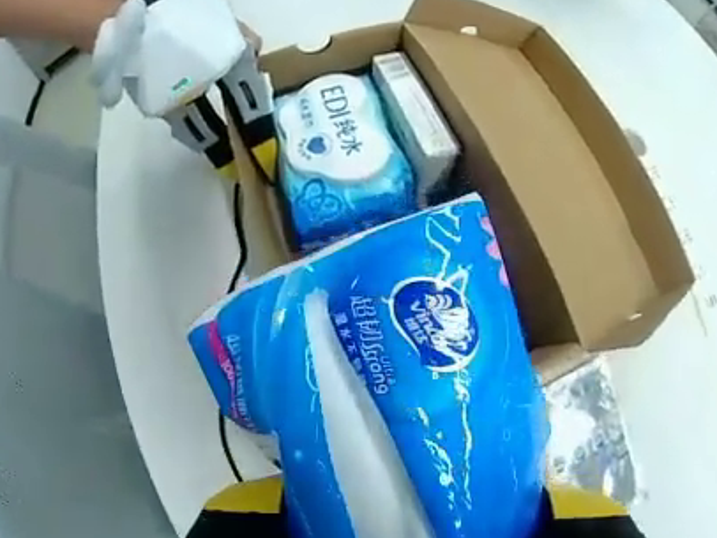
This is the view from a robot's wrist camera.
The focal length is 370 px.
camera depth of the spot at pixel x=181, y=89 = 165 mm
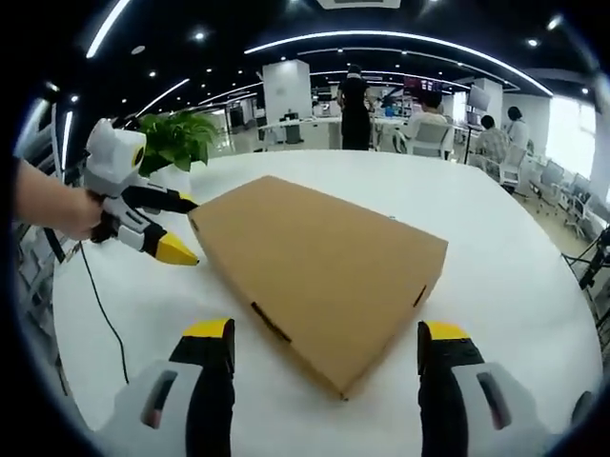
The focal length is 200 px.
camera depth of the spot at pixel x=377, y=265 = 135 mm
